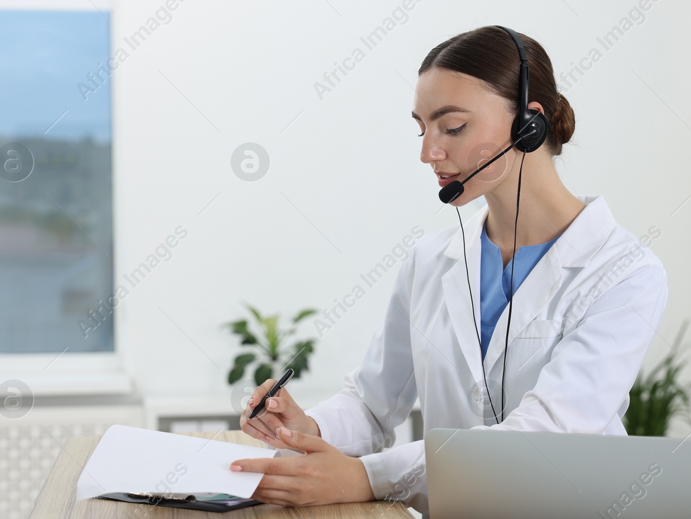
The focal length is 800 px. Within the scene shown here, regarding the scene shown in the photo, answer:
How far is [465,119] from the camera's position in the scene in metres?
1.34

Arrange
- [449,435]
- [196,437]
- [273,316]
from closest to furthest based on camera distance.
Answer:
1. [449,435]
2. [196,437]
3. [273,316]

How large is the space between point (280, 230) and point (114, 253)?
0.73 metres

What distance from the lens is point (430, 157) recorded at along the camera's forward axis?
1.35 m

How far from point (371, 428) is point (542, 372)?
378 mm

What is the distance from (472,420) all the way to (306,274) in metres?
1.87

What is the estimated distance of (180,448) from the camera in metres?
1.10

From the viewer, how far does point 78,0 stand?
10.8 ft

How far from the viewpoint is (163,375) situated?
10.2 ft

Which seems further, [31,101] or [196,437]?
[31,101]

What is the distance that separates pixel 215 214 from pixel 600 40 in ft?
5.65

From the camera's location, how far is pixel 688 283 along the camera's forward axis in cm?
334

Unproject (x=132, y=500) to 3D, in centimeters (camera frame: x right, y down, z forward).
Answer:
(-27, 30, 101)

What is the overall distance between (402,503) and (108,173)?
2634 millimetres

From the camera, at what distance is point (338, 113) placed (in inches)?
125

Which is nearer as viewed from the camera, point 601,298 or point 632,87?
point 601,298

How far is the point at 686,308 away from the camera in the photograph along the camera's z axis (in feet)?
10.9

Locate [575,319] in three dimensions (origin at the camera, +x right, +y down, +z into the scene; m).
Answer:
(0.37, 0.10, 1.27)

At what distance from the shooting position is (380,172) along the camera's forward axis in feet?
10.5

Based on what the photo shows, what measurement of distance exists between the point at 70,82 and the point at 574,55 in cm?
206

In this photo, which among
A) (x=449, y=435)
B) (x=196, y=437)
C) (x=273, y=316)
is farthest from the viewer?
(x=273, y=316)

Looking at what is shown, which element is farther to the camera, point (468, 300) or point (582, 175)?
point (582, 175)

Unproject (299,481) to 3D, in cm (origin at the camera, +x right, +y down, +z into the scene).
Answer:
(-6, 28, 100)
